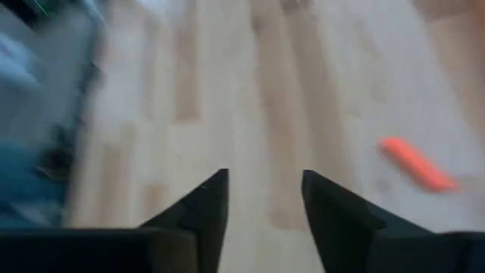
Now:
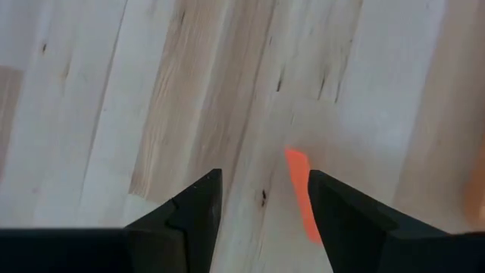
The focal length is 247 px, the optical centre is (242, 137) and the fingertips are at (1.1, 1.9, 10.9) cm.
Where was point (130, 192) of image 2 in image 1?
[273, 225]
